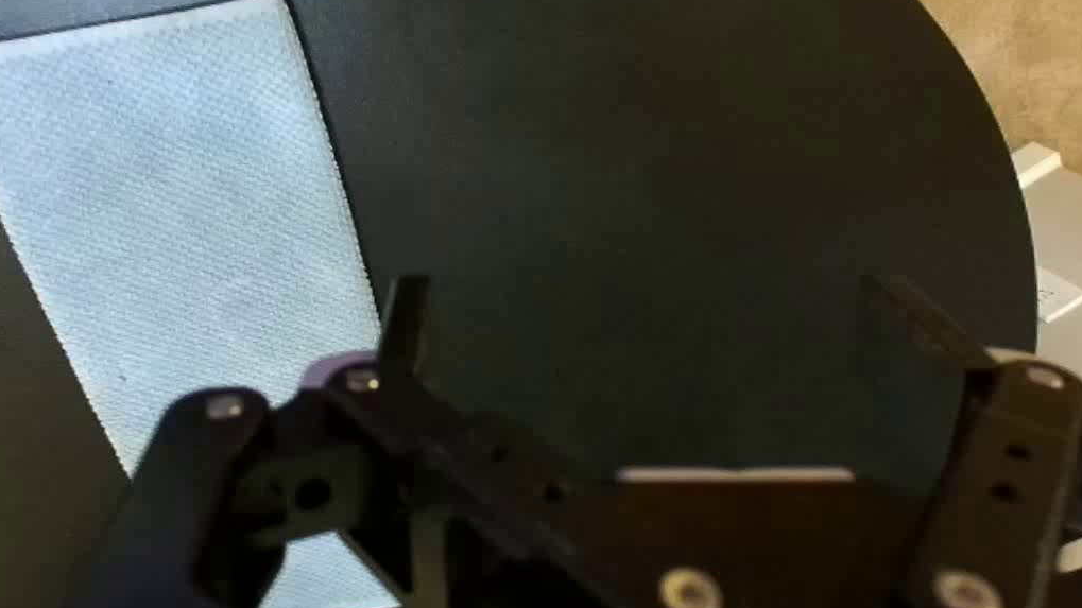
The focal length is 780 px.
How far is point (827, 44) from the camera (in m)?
0.476
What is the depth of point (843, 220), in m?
0.532
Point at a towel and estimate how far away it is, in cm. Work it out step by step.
Location: (142, 124)
Edge pixels: (24, 266), (325, 129)
Size in pixels = √((325 - 24)² + (266 - 129)²) = 331 px
Physical size ≈ 17.6 cm
Depth = focal length · physical size / size in pixels = 780 · 17.6 / 331 = 41.5 cm
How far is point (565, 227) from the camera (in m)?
0.487
